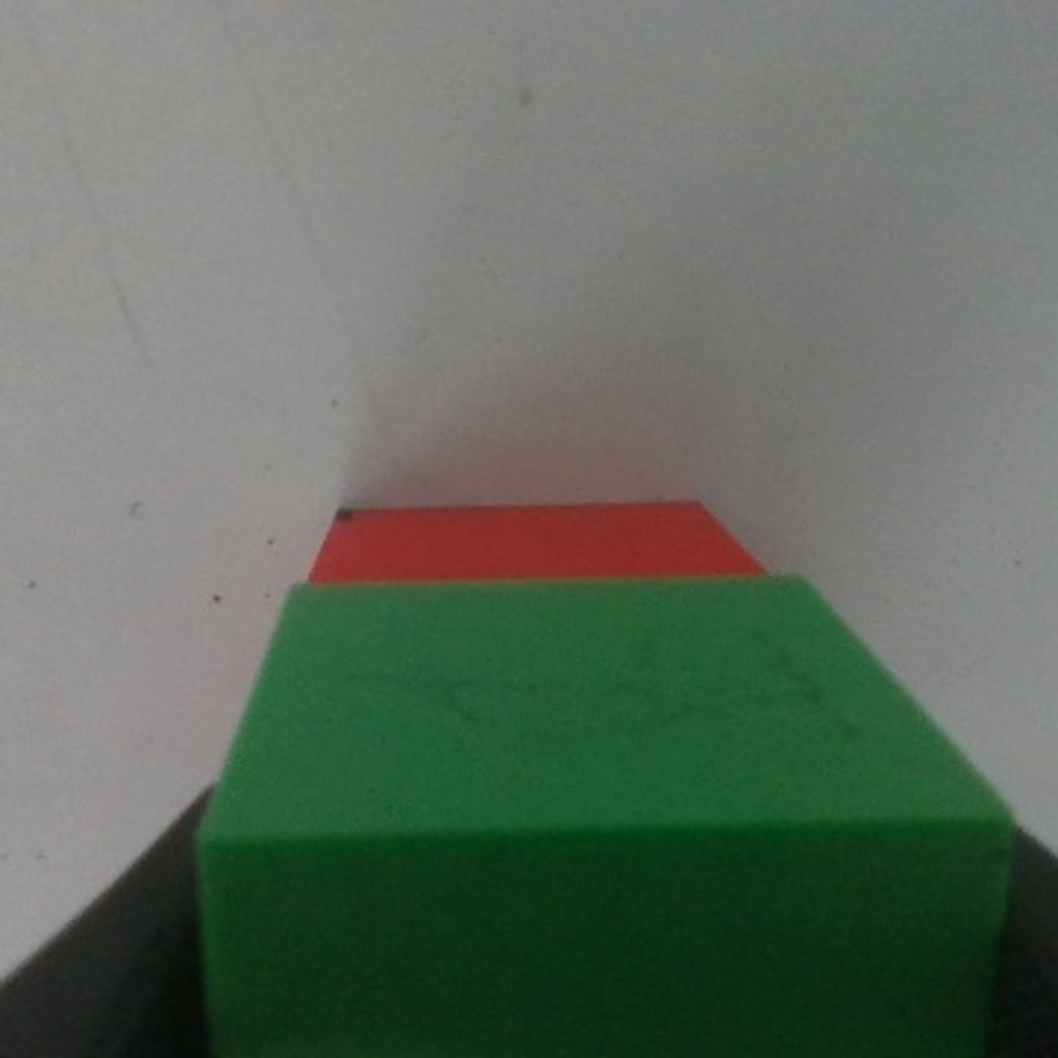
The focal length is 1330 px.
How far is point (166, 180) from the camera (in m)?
0.167
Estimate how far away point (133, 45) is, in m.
0.164
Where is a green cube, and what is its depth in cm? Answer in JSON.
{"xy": [603, 792], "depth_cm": 9.1}
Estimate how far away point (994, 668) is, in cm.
18.9
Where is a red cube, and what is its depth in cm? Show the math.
Location: (536, 545)
Edges: (321, 546), (735, 538)
Size in the image = sqrt((735 - 321)^2 + (546 - 538)^2) = 414 px
Real size ≈ 5.4 cm
Distance = focal length * real size / size in the image = 1330 * 5.4 / 414 = 17.3 cm
